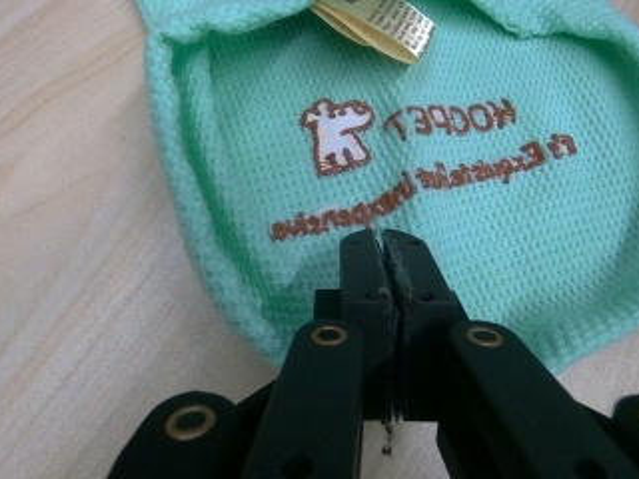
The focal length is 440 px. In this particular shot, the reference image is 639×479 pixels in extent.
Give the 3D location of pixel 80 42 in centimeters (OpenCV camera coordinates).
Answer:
(-7.1, -5.9, 13.3)

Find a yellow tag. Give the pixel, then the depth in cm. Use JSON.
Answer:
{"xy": [378, 20], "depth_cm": 12.0}

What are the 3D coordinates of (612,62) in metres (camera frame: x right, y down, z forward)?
(0.097, -0.059, 0.138)

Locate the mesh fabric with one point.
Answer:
(438,150)

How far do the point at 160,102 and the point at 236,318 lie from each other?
6.4 centimetres

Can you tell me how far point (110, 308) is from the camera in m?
0.110

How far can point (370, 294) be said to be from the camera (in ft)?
0.254

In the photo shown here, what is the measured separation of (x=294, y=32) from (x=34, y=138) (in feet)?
0.264

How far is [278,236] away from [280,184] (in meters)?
0.015

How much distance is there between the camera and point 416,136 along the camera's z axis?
0.123 metres

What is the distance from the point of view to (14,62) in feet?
0.426

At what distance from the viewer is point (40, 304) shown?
10.9 cm

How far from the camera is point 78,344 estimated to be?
107 millimetres

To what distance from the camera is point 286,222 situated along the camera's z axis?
11.8 cm

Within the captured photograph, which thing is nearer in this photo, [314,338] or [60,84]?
[314,338]

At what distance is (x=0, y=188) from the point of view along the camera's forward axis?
4.65 inches

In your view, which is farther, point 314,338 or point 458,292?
point 458,292

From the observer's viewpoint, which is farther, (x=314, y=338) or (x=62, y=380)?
(x=62, y=380)

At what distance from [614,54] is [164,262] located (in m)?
0.154
